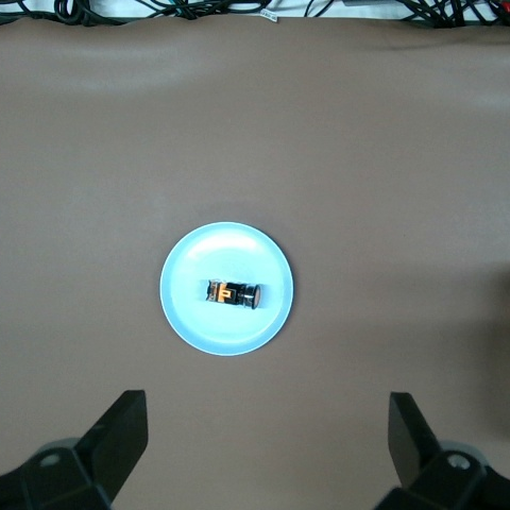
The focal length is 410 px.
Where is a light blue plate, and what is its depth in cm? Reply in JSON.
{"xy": [227, 252], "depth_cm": 58.5}
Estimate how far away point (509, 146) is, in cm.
57.2
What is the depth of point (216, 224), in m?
0.57
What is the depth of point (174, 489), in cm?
59.9
